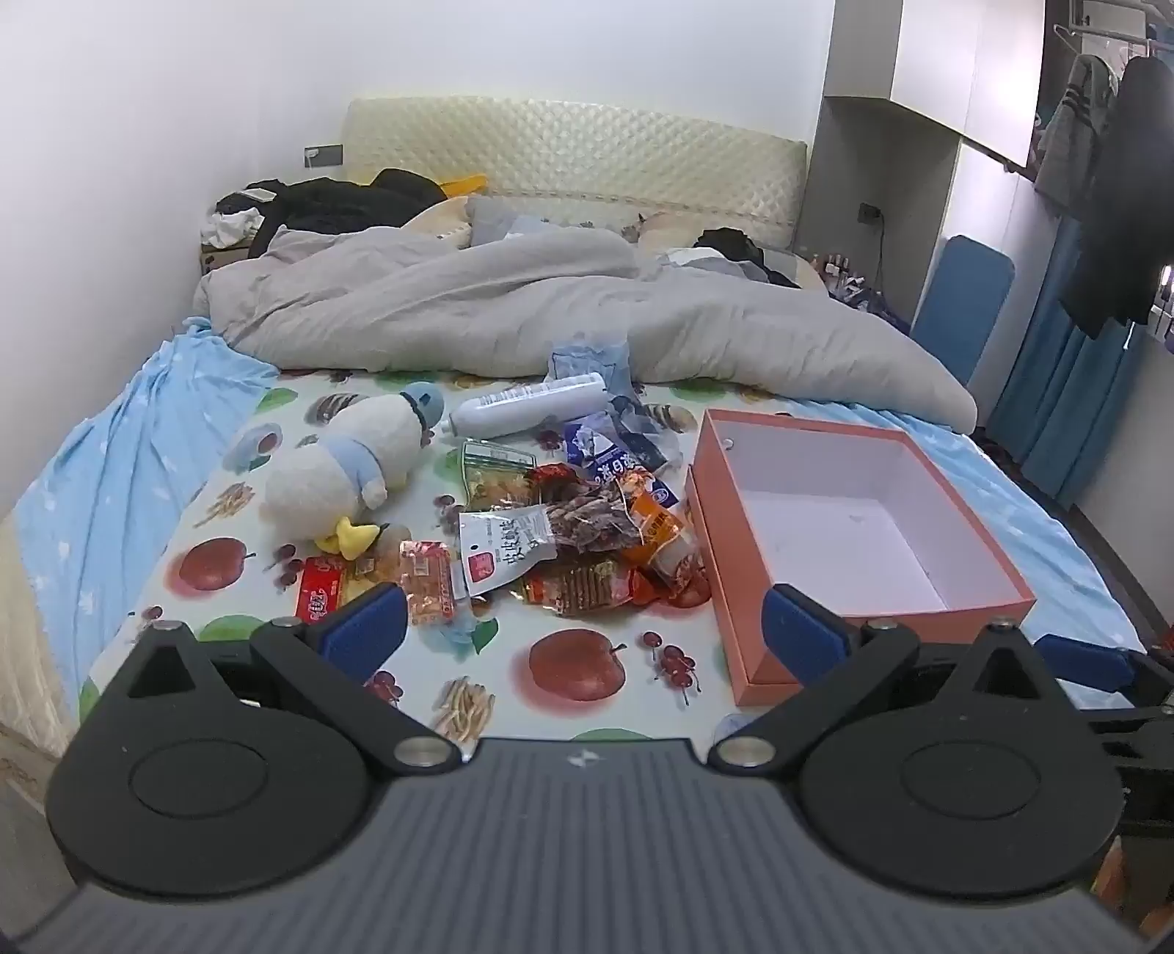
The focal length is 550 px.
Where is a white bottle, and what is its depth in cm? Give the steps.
Pixel: (519, 409)
Endpoints: (438, 427), (604, 389)
Apparent span = sqrt((604 - 438)^2 + (427 - 389)^2) = 170 px
True span ≈ 23.7 cm
Distance from the camera = focal length * true span / apparent span = 550 * 23.7 / 170 = 76.7 cm
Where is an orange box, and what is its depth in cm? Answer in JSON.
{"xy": [845, 514], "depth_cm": 69.9}
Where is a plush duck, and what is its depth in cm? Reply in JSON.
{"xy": [323, 485], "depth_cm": 49.5}
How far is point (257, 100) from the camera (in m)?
1.589
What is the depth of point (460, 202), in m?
1.265
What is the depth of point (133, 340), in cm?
123.0
